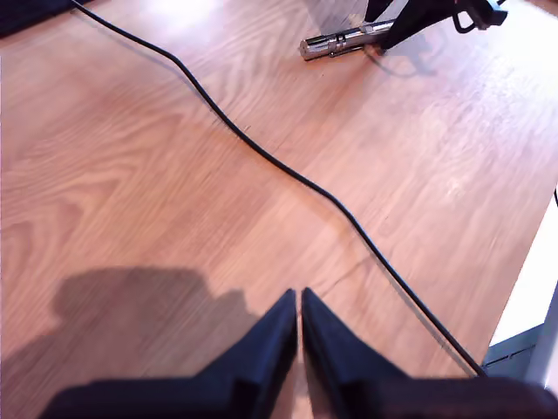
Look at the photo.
**Between the spot at (302, 92) and the spot at (229, 312), which is nearer the lens?**
The spot at (229, 312).

**Relative to the camera, is the spot at (58, 317) farther off than the spot at (540, 67)? Write 1 for yes and 0 for no.**
0

**Determine whether the spot at (57, 225) or the spot at (513, 173) is closer to the camera.**
The spot at (57, 225).

**What distance is the spot at (22, 396) from the camera at? In millimeters, please.**
217 mm.

